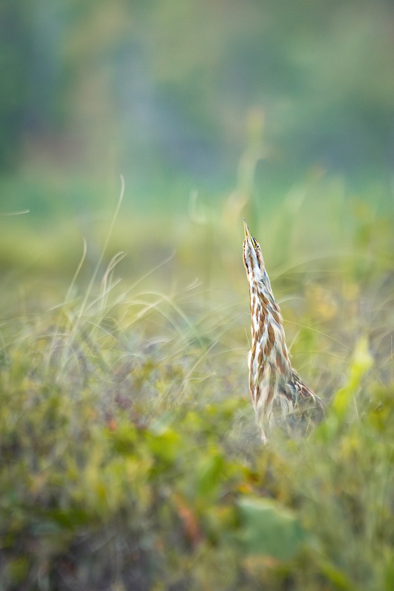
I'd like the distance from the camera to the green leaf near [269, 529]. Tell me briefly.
169 centimetres, roughly.
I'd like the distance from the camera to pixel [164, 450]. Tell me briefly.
184 centimetres, roughly.
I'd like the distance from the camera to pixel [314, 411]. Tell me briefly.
223 centimetres, roughly.
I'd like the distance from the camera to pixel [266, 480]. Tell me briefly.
191 centimetres, roughly.
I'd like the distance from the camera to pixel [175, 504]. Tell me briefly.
177 centimetres, roughly.
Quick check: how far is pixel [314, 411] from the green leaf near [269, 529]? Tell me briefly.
Estimated: 58 centimetres.
